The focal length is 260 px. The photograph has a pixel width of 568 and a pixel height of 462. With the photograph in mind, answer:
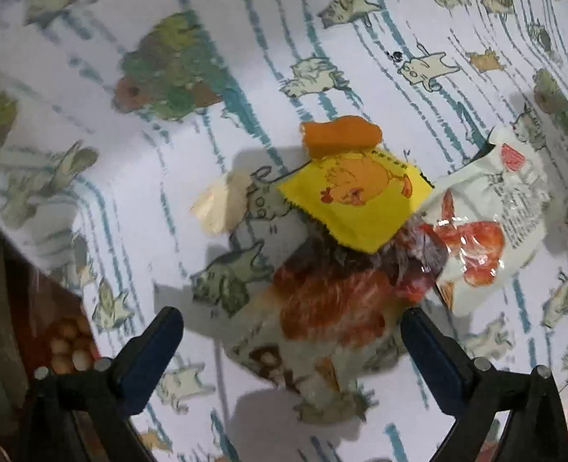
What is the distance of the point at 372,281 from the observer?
0.110 m

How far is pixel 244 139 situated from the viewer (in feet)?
0.501

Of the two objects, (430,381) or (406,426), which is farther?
(406,426)

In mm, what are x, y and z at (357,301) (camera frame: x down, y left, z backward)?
(32, -33, -111)

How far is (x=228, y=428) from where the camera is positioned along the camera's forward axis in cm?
12.8

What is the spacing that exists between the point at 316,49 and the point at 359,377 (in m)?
0.205

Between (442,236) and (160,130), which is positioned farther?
(160,130)

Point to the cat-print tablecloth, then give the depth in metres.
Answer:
[211, 34], 0.105 metres

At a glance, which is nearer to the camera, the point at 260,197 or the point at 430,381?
the point at 430,381

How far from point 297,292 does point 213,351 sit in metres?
0.066

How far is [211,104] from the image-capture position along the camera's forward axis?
0.154m

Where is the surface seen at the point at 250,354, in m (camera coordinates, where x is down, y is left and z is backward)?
(0.068, 0.019, -0.130)

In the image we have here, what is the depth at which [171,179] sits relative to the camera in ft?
0.525

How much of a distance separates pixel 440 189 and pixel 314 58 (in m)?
0.117

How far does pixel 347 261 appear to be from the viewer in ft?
0.379

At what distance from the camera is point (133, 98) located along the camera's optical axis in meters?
0.118

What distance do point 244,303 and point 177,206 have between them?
0.075 meters

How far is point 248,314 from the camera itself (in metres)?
0.135
